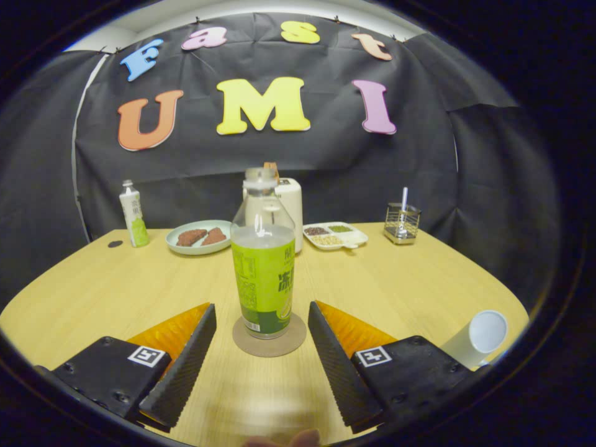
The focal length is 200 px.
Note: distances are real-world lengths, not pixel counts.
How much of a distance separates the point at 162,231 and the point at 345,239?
565mm

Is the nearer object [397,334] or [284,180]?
[397,334]

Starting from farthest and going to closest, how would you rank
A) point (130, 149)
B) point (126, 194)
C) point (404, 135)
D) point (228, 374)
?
point (404, 135) > point (130, 149) > point (126, 194) > point (228, 374)

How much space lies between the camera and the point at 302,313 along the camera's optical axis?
0.243m

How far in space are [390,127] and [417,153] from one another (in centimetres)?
17.2

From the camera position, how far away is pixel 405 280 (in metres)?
0.318

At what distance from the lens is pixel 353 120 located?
0.649 m

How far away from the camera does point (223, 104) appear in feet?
1.847

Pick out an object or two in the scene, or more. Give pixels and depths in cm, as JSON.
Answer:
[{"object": "table", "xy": [110, 292], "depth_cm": 21.3}, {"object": "coaster", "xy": [270, 338], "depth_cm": 19.0}]

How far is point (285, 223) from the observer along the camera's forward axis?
0.169m

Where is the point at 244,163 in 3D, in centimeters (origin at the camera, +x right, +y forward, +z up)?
(-17.3, 63.0, 23.4)

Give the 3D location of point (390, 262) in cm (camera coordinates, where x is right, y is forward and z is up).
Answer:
(20.2, 39.3, -9.3)

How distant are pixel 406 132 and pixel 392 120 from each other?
83 millimetres

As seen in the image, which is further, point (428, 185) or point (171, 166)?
point (428, 185)

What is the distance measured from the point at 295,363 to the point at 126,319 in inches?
9.36

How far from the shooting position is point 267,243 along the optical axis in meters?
0.153

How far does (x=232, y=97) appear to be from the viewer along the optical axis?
0.561 metres

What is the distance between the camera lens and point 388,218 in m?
0.548
